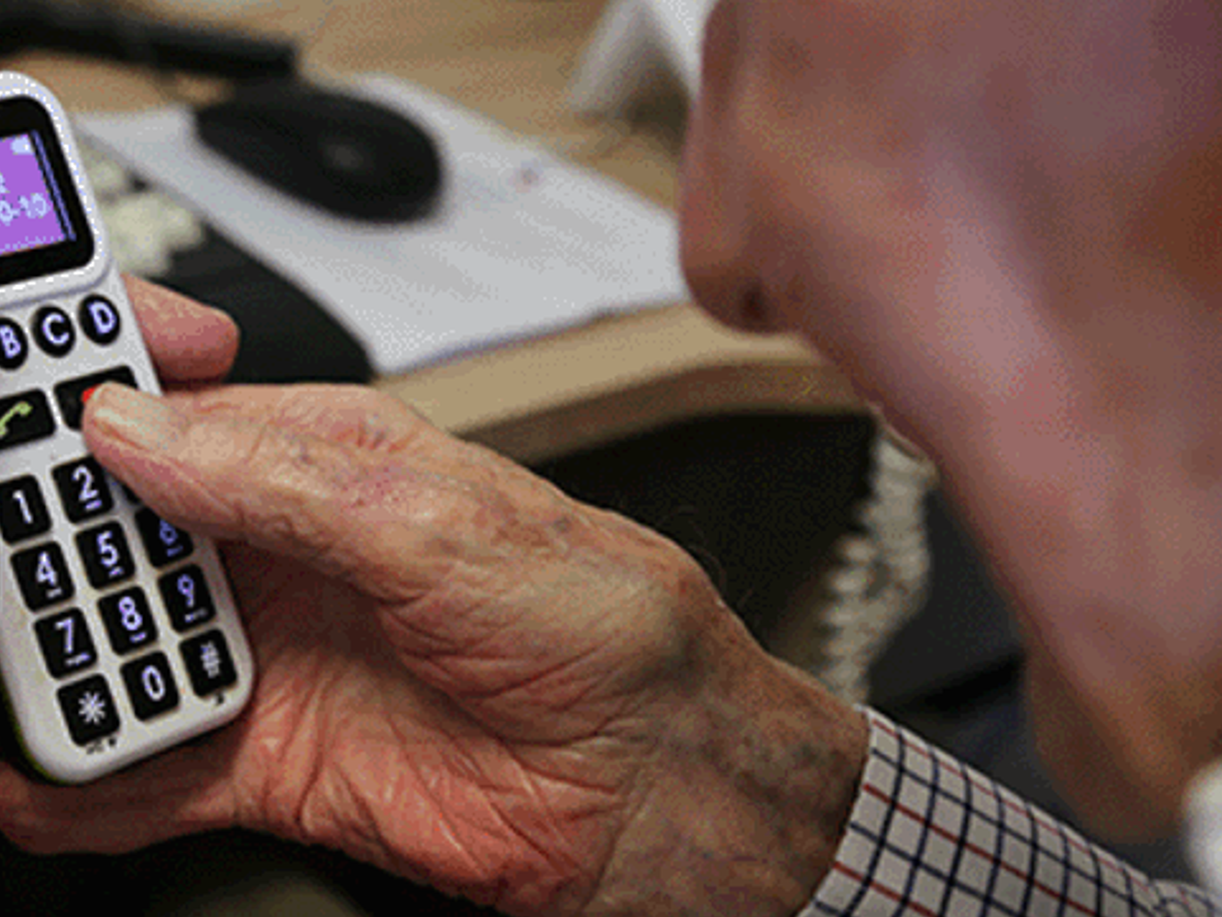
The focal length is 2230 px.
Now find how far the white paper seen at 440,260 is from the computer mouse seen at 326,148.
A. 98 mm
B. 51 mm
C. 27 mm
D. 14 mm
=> B.
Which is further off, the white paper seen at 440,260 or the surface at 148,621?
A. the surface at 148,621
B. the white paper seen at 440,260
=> B.
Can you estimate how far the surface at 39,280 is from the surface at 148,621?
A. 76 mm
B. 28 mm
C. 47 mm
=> A.
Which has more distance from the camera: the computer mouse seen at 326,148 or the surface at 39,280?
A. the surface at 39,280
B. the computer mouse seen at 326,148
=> B.
